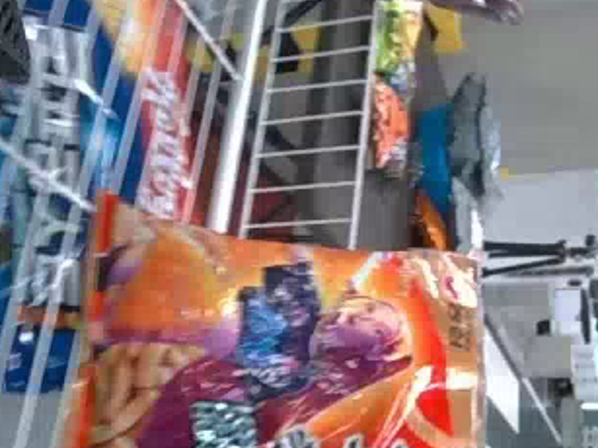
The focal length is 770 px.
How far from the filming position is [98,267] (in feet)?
1.284

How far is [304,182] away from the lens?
1.164 meters

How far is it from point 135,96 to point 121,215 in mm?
100

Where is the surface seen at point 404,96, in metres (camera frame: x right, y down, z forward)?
(0.195, -0.235, 1.428)

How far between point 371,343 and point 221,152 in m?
0.210

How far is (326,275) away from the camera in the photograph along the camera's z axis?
39.2 centimetres

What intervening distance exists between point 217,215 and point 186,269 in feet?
0.447

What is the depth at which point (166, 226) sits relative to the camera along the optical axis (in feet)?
1.291

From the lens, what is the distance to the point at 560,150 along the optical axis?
228.4 centimetres

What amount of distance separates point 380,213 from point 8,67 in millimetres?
1257

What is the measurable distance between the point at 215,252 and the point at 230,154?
0.525 ft

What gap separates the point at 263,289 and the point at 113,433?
99mm

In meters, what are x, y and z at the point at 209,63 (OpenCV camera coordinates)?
(-0.061, -0.110, 0.540)

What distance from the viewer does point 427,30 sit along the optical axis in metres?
1.893

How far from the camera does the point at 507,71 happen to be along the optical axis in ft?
6.735

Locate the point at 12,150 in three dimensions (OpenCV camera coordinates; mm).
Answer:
(-163, -41, 449)

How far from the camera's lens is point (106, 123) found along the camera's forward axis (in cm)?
45.6

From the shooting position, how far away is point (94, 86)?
453mm
